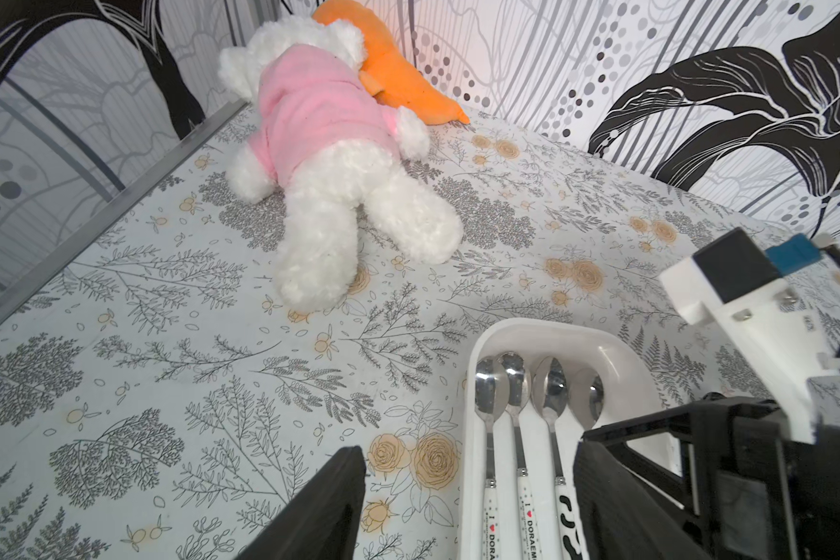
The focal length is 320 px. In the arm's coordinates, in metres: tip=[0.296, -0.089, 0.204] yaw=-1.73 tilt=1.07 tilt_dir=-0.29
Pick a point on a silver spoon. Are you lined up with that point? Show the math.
Silver spoon: pixel (550, 383)
Where the gripper would land if lowered vertically: (409, 486)
Offset right in the image ≈ 0.119 m
Offset up in the image ≈ 0.074 m
Image right, in the arm's axes = (cos(yaw), sin(yaw)) = (cos(-1.73), sin(-1.73)) = (-0.159, -0.987)
Image up, in the arm's axes = (-sin(yaw), cos(yaw)) = (0.987, -0.159)
Move = offset right × image right + offset up × image up = 0.119 × (-0.159, -0.987) + 0.074 × (0.987, -0.159) = (0.054, -0.129) m
New position = tip + move = (0.296, -0.089) + (0.054, -0.129) = (0.350, -0.218) m
Length of the move = √(0.054² + (-0.129)²) = 0.140 m
Lined up (within 0.02 m)? 0.140 ≥ 0.02, so no
